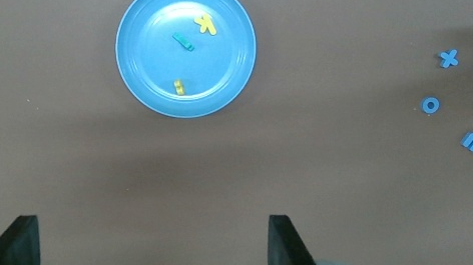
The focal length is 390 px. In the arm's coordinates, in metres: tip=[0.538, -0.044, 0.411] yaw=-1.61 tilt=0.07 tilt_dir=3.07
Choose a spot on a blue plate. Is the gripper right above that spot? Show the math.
Blue plate: pixel (183, 70)
Going straight down, the gripper lands at: (173, 74)
Offset right in the image: about 0.016 m
Offset up in the image: about 0.006 m
Image right, in the arm's axes = (cos(yaw), sin(yaw)) = (cos(-1.61), sin(-1.61)) = (-0.039, -0.999)
Image up, in the arm's axes = (-sin(yaw), cos(yaw)) = (0.999, -0.039)
Move = offset right * image right + offset up * image up = 0.016 * (-0.039, -0.999) + 0.006 * (0.999, -0.039) = (0.005, -0.016) m
Goal = tip + move = (0.538, -0.044) + (0.005, -0.016) = (0.543, -0.060) m
Length of the move = sqrt(0.005^2 + (-0.016)^2) = 0.017 m
Lined up (within 0.02 m)? 0.017 < 0.02, so yes
